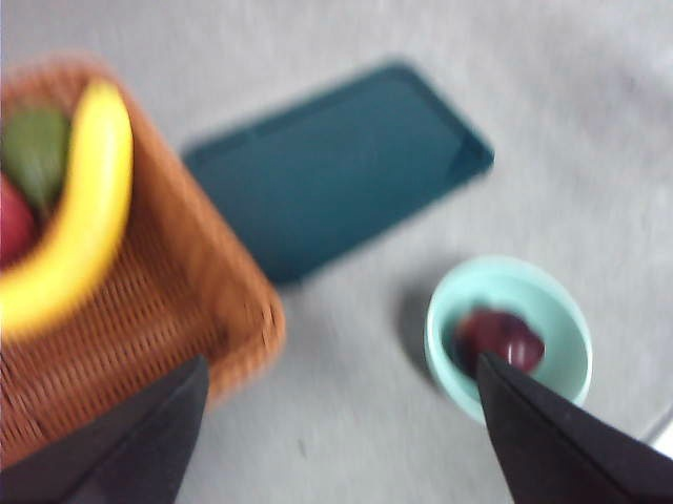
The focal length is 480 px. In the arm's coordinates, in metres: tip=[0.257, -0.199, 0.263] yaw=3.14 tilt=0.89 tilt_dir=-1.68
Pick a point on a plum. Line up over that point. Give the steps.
Plum: at (496, 331)
Spot straight below the gripper: (303, 468)
Error right in the picture ≈ 0.128 m
Error up in the picture ≈ 0.082 m
Picture right, in the arm's axes = (cos(yaw), sin(yaw)) = (cos(3.14), sin(3.14)) = (-1.000, 0.002)
Picture up, in the arm's axes = (-sin(yaw), cos(yaw)) = (-0.002, -1.000)
Move = error right × picture right + error up × picture up = 0.128 × (-1.000, 0.002) + 0.082 × (-0.002, -1.000) = (-0.128, -0.082) m
Goal = tip + move = (0.257, -0.199) + (-0.128, -0.082) = (0.129, -0.281) m
Length of the move = √((-0.128)² + (-0.082)²) = 0.152 m
Lined up already (within 0.02 m)? 0.152 ≥ 0.02, so no
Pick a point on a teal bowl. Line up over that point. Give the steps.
Teal bowl: at (508, 284)
Spot straight below the gripper: (303, 468)
Error right in the picture ≈ 0.153 m
Error up in the picture ≈ 0.128 m
Picture right, in the arm's axes = (cos(yaw), sin(yaw)) = (cos(3.14), sin(3.14)) = (-1.000, 0.002)
Picture up, in the arm's axes = (-sin(yaw), cos(yaw)) = (-0.002, -1.000)
Move = error right × picture right + error up × picture up = 0.153 × (-1.000, 0.002) + 0.128 × (-0.002, -1.000) = (-0.153, -0.128) m
Goal = tip + move = (0.257, -0.199) + (-0.153, -0.128) = (0.104, -0.327) m
Length of the move = √((-0.153)² + (-0.128)²) = 0.199 m
Lined up already (within 0.02 m)? 0.199 ≥ 0.02, so no
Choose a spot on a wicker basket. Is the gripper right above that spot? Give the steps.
Wicker basket: at (183, 293)
Spot straight below the gripper: (303, 468)
Error right in the picture ≈ -0.095 m
Error up in the picture ≈ 0.117 m
Picture right, in the arm's axes = (cos(yaw), sin(yaw)) = (cos(3.14), sin(3.14)) = (-1.000, 0.002)
Picture up, in the arm's axes = (-sin(yaw), cos(yaw)) = (-0.002, -1.000)
Move = error right × picture right + error up × picture up = -0.095 × (-1.000, 0.002) + 0.117 × (-0.002, -1.000) = (0.095, -0.117) m
Goal = tip + move = (0.257, -0.199) + (0.095, -0.117) = (0.352, -0.316) m
Length of the move = √(0.095² + (-0.117)²) = 0.151 m
Lined up (within 0.02 m)? 0.151 ≥ 0.02, so no
